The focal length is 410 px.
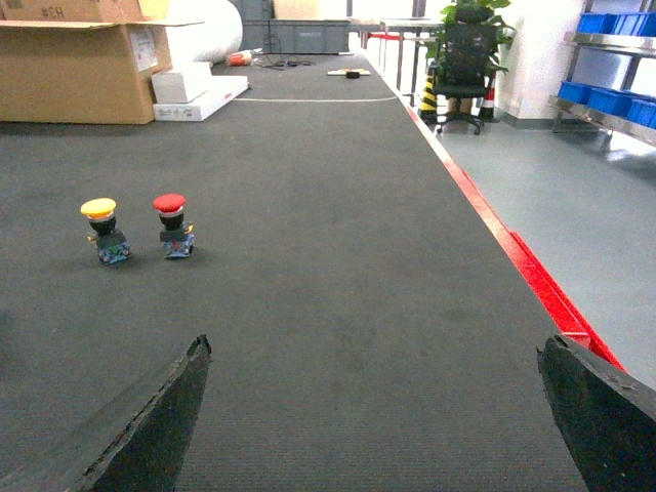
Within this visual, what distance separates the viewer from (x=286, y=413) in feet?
1.125

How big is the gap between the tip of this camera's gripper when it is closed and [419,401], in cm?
28.2

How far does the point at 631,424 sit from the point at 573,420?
0.016 meters

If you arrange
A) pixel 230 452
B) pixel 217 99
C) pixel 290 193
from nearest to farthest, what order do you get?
pixel 230 452 < pixel 290 193 < pixel 217 99

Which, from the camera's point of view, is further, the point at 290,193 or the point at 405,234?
the point at 290,193

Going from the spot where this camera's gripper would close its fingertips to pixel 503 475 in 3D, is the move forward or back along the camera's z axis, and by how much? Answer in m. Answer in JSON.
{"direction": "forward", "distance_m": 0.205}

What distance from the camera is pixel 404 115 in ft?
4.172

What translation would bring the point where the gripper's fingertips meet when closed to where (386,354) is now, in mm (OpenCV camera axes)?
(41, 74, 300)

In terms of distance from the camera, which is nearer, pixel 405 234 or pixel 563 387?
pixel 563 387

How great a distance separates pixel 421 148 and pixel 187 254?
0.654 m

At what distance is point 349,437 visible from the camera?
0.327 meters

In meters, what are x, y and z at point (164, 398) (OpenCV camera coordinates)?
(-0.032, 0.027, 0.077)

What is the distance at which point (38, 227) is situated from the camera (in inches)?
24.34

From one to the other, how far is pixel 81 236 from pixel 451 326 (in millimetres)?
526

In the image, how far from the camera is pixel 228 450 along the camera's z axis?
0.316 meters

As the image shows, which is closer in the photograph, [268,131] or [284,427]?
[284,427]

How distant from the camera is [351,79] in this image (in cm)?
190.2

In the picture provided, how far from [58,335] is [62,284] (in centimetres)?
9.8

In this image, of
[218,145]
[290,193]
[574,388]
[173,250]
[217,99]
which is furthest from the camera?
[217,99]

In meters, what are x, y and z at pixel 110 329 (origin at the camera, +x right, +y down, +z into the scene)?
(-0.234, 0.078, 0.426)

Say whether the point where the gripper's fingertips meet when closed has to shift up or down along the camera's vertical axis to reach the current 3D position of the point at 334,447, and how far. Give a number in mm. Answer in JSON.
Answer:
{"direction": "down", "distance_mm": 127}

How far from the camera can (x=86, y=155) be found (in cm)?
91.8

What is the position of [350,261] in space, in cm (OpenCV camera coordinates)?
(1.9, 1.0, 54.5)

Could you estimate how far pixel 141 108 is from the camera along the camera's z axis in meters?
1.118

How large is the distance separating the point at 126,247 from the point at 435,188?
1.744 ft

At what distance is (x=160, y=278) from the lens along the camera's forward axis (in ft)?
1.657

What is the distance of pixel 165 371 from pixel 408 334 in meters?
0.364
